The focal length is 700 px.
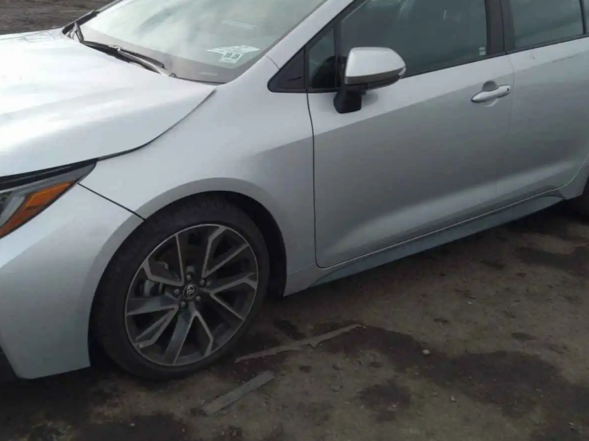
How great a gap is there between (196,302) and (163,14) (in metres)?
1.52

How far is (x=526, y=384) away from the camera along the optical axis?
298 cm

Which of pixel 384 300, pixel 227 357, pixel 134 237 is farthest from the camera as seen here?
pixel 384 300

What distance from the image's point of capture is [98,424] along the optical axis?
8.31ft

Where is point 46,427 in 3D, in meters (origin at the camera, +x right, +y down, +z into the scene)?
(-0.89, 0.74, 2.51)

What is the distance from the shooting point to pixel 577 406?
2.88 m

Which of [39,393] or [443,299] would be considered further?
[443,299]

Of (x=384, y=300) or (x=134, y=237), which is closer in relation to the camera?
(x=134, y=237)

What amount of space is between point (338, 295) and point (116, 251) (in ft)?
4.68

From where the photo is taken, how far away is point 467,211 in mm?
3603

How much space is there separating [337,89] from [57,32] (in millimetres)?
1794

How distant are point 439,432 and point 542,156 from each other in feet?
6.05

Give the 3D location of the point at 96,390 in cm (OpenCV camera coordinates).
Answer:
(-76, 65, 270)

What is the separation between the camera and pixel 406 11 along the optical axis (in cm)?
324

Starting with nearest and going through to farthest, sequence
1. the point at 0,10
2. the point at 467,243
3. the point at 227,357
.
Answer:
1. the point at 227,357
2. the point at 467,243
3. the point at 0,10

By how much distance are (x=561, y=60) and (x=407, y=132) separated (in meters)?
1.21

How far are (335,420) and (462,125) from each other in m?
1.51

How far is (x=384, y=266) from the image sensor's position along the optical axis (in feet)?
12.6

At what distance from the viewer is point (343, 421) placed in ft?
8.74

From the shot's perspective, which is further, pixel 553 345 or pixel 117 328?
pixel 553 345

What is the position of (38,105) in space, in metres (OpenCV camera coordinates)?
(-0.96, -0.43, 2.55)

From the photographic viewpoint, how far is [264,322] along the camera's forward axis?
326 cm

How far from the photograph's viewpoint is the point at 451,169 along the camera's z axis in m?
3.40
